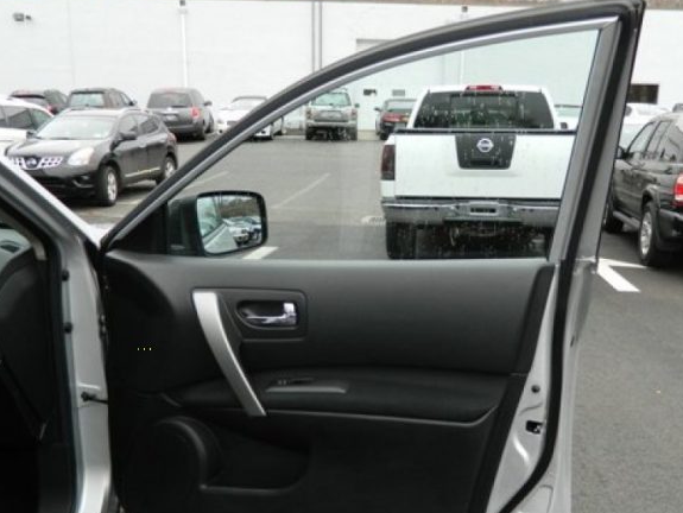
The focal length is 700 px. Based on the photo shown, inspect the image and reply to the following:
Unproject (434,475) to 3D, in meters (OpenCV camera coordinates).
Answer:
(0.24, 0.58, 1.81)

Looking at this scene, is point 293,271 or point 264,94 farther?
point 264,94

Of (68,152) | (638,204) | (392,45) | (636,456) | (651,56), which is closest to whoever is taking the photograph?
(392,45)

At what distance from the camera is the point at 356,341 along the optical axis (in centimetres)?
187

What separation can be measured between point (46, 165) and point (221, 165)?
9.82 metres

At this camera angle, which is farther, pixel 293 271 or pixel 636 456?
pixel 636 456

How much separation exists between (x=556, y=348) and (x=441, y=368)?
0.99ft

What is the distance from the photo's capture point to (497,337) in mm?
1786

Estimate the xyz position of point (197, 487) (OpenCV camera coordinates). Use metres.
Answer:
(-0.40, 0.64, 1.95)

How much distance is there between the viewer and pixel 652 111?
22.5 m

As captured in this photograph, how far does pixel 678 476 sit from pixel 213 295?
260 cm

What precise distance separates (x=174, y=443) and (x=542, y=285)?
3.59ft

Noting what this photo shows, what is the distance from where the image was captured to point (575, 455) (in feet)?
11.5

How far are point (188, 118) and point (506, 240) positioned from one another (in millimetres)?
23247

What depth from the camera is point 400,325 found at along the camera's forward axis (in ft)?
6.06

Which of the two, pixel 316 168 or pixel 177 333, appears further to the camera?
pixel 316 168

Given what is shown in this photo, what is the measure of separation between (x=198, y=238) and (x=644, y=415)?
3.11m

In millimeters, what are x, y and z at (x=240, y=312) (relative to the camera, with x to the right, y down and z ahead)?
(-277, 156, 1938)

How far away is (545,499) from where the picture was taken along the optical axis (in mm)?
1777

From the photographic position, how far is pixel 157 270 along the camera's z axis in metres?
1.96

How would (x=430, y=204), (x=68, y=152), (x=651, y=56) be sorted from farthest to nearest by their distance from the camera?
(x=651, y=56)
(x=68, y=152)
(x=430, y=204)

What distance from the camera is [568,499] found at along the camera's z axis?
182 cm

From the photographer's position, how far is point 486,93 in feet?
7.43
